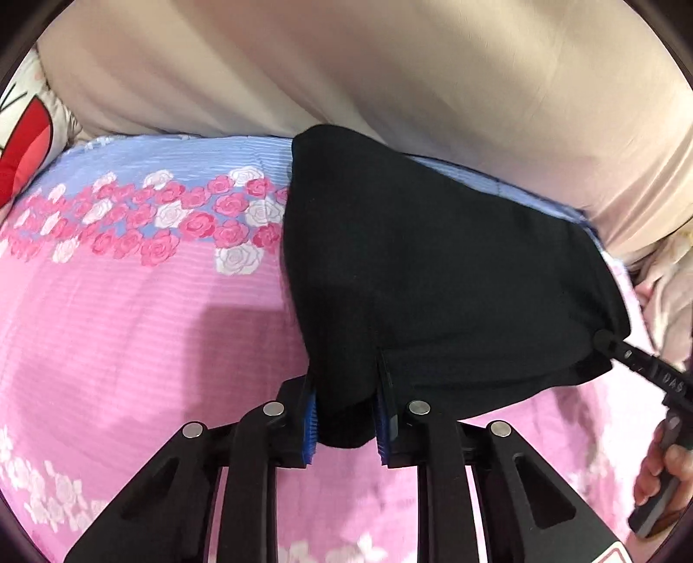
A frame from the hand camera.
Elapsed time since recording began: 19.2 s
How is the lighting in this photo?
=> Bright and fairly even, with soft shadows
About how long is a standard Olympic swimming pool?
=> A standard Olympic swimming pool is 50 metres long.
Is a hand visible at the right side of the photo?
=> Yes, part of a hand can be seen at the right edge.
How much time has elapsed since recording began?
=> 19.2 seconds
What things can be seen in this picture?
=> There is a folded black cloth, a pink and blue floral sheet, a beige padded surface, dark gripper jaws, part of a hand, and some patterned fabric at the sides.
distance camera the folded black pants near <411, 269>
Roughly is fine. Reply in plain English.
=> The depth of the folded black pants near <411, 269> is 17 centimetres.
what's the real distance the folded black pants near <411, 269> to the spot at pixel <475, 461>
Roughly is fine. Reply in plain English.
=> A string stretched from the folded black pants near <411, 269> to the spot at pixel <475, 461> would measure 13 centimetres.
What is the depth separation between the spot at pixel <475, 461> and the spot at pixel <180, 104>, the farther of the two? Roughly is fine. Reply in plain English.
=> The camera's distance to the spot at pixel <180, 104> is greater than its distance to the spot at pixel <475, 461> by 14 centimetres.
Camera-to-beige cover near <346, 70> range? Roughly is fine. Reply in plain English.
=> From the lens, the beige cover near <346, 70> is about 18 centimetres away.
